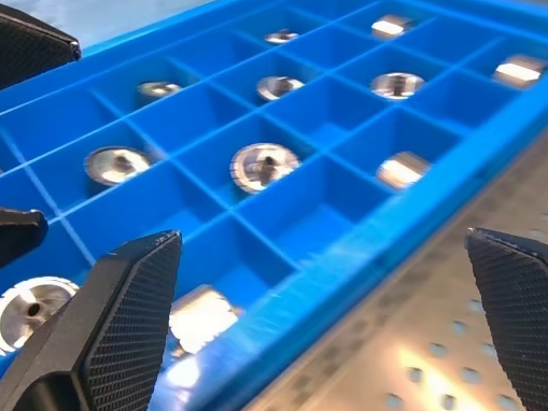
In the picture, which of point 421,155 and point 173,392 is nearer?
point 173,392

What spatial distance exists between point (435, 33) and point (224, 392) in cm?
29.3

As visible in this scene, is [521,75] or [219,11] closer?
[521,75]

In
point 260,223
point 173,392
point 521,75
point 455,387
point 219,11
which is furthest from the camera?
point 219,11

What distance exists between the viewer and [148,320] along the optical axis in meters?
0.080

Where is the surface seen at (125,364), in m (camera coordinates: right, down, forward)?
(-0.024, 0.026, 0.071)

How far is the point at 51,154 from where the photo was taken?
22.8cm

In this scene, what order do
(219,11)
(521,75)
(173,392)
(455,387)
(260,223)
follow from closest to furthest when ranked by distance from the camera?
1. (173,392)
2. (455,387)
3. (260,223)
4. (521,75)
5. (219,11)

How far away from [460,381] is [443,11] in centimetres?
26.1

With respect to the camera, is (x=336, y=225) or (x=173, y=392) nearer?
(x=173, y=392)

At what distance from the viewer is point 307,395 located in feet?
0.554

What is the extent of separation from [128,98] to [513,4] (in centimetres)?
27.1

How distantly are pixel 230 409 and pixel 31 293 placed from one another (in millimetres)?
104

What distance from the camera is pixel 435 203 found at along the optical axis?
0.166 m

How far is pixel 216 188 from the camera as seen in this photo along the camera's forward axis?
0.828 ft

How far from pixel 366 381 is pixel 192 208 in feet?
0.412

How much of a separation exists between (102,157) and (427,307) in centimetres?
18.5

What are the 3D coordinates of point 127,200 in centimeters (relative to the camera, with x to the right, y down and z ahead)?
(-7.4, -0.3, 21.7)

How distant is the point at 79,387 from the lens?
2.36 inches

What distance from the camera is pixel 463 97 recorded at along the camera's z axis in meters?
0.265

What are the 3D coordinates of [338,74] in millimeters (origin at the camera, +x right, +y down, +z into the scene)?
(42, -85, 276)

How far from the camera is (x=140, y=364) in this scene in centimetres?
7.7

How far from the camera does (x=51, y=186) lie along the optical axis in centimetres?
23.5
